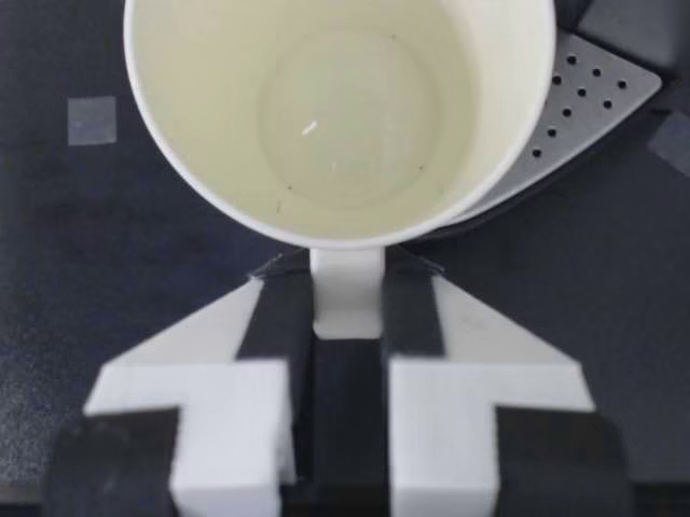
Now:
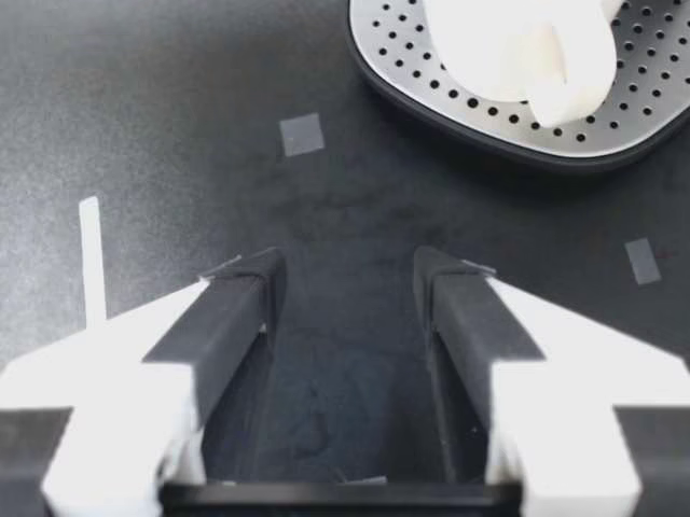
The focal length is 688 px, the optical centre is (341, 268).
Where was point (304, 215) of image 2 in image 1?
[78, 224]
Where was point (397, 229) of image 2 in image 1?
[184, 260]
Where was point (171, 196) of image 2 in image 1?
out of view
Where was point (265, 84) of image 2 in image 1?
[58, 47]
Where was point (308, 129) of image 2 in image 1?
[101, 116]
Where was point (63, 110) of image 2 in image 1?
out of view
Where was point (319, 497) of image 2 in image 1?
on the gripper
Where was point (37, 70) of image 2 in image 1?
out of view
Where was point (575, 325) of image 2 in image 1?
on the gripper
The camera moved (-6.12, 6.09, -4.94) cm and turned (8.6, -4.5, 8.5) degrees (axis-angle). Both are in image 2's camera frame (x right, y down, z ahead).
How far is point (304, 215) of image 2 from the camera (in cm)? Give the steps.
Same point in image 1: (78, 224)
Lens distortion: small
With the camera's turn undone = (78, 224) rotated by (-8.6, 4.5, -8.5) degrees = (141, 362)
Shift in x = 141 − 304 = -163 px
Pixels from centre = 141 − 341 = -200 px
Depth = (focal length × move right − pixels from centre × move ahead) ÷ shift = (688 × (-6.12) − (-200) × (-4.94)) ÷ (-163) = (-4210.56 − 988) ÷ (-163) = -5198.56 ÷ (-163) = 31.9 cm
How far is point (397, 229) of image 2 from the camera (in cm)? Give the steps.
Same point in image 1: (184, 260)
Lens distortion: small
With the camera's turn undone = (184, 260) rotated by (-8.6, 4.5, -8.5) degrees = (247, 382)
Shift in y = 382 − 229 = 153 px
Pixels from centre = 382 − 268 = 114 px
Depth = (focal length × move down − pixels from centre × move ahead) ÷ shift = (688 × 6.09 − 114 × (-4.94)) ÷ 153 = (4189.92 − (-563.16)) ÷ 153 = 4753.08 ÷ 153 = 31.1 cm
